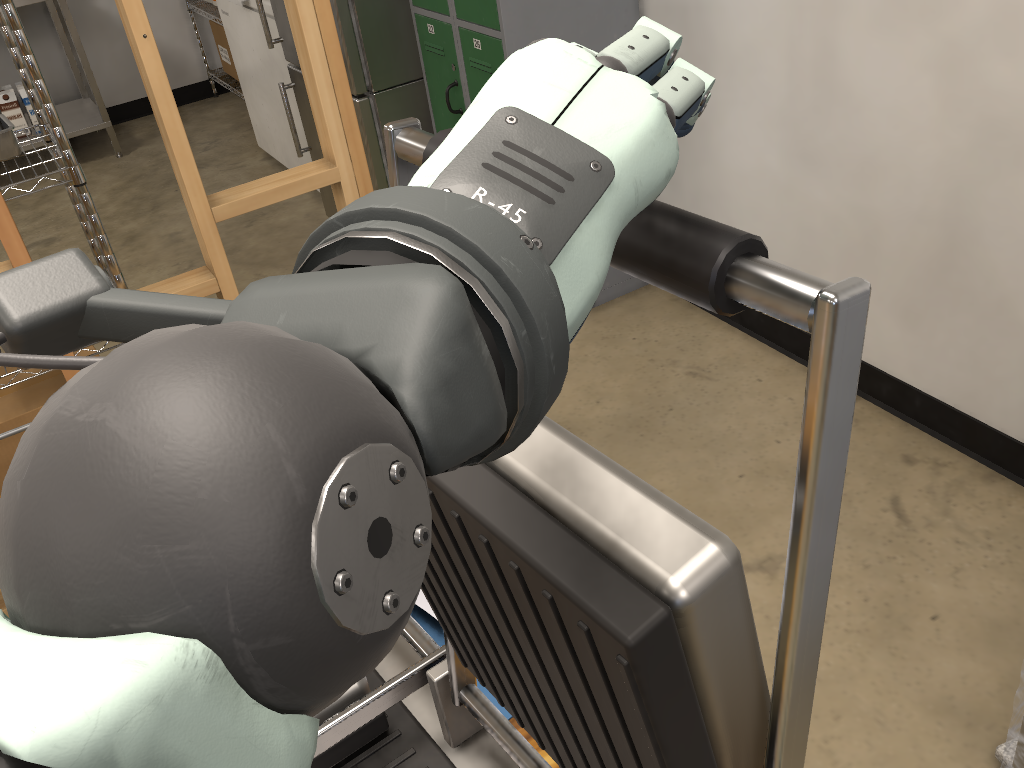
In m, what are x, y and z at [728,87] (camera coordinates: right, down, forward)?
(0.583, -0.798, 2.645)

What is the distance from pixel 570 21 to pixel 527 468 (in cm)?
260.4

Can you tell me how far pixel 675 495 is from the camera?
2.415 m

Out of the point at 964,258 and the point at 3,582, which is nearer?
the point at 3,582

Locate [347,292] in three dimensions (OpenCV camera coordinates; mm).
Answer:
(-32, -18, 190)

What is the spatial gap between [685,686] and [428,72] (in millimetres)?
3090

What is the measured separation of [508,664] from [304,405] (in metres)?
0.350

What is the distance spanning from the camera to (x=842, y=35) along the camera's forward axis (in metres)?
2.242

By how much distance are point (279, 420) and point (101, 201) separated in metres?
5.097

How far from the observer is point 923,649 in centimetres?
193.7

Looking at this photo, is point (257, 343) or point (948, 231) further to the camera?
point (948, 231)

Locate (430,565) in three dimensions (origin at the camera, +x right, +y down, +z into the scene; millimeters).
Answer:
(-40, 88, 479)

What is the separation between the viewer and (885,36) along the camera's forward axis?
2.140 m

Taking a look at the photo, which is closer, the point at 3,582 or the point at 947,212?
the point at 3,582

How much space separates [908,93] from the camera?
7.041 ft

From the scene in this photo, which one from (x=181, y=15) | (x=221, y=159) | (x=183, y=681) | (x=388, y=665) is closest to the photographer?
(x=183, y=681)

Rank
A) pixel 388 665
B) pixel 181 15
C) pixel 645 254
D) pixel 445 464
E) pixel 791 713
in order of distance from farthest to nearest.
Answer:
1. pixel 181 15
2. pixel 388 665
3. pixel 791 713
4. pixel 645 254
5. pixel 445 464

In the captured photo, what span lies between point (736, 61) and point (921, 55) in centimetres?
59.0

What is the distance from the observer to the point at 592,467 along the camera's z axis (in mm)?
357

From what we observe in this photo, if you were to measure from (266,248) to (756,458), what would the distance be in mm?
2350

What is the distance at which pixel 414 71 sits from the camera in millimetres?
3298

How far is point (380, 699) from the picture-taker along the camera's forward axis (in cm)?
62.6

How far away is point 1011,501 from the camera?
2.239 meters
